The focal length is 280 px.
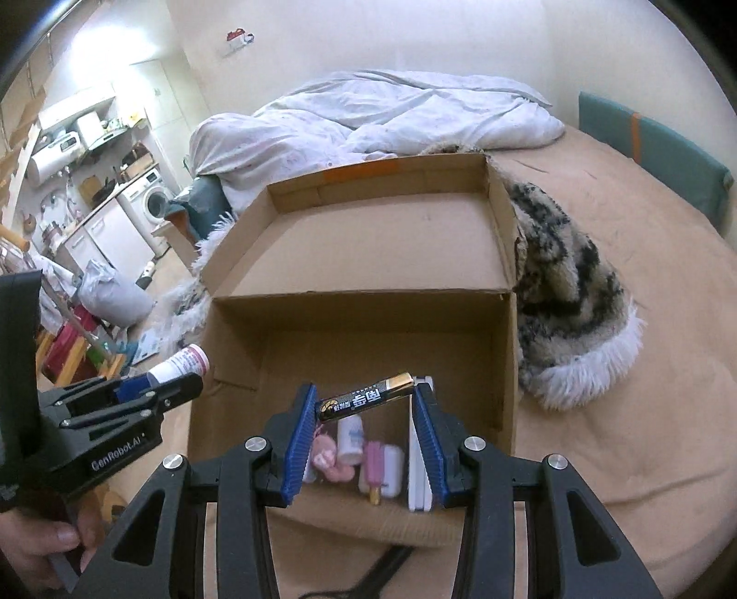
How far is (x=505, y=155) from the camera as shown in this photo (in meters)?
0.74

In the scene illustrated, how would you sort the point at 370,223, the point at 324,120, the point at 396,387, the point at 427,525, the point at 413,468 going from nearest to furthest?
the point at 396,387 → the point at 427,525 → the point at 413,468 → the point at 370,223 → the point at 324,120

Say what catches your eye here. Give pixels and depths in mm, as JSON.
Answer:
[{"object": "small white bottle", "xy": [351, 438], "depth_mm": 248}, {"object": "pink-and-white case", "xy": [383, 468], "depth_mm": 231}, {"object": "black-and-gold AA battery", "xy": [366, 397], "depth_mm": 117}, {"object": "open lid tray", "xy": [369, 240], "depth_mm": 261}, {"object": "pink soft toy", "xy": [325, 456], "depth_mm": 249}, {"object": "furry patterned garment", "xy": [567, 295], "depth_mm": 250}]

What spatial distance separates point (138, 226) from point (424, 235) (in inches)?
116.01

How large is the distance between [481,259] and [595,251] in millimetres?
167

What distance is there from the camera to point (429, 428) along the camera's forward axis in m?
0.09

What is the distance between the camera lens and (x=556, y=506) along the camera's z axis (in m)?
0.05

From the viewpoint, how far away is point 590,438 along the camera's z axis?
0.697ft

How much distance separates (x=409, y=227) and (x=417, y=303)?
84 mm

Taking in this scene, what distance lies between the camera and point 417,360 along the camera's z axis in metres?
0.29

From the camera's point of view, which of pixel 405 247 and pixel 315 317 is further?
pixel 315 317

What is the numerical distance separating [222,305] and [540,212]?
1.172ft

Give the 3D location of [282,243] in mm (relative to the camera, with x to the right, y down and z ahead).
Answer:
(-95, -86, 304)

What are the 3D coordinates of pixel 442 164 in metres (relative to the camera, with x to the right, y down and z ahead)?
(0.087, -0.179, 0.285)

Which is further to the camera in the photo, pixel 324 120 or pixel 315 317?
pixel 324 120

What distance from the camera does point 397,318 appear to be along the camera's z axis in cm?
26.3

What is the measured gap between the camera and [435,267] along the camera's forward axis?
0.21 metres

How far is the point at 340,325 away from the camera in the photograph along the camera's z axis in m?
0.30
